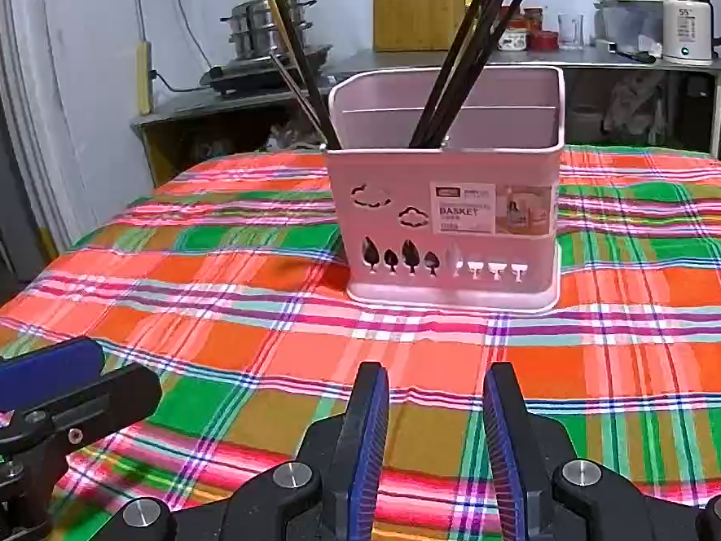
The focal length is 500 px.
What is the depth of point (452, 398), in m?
0.255
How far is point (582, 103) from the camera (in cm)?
158.1
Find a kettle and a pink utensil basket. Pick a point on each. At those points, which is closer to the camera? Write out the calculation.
Kettle: pixel (690, 38), depth ≈ 111.4 cm
Pink utensil basket: pixel (455, 226), depth ≈ 30.2 cm
Compare the depths: 30.2 < 111.4
Answer: pink utensil basket
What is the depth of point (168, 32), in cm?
142.8
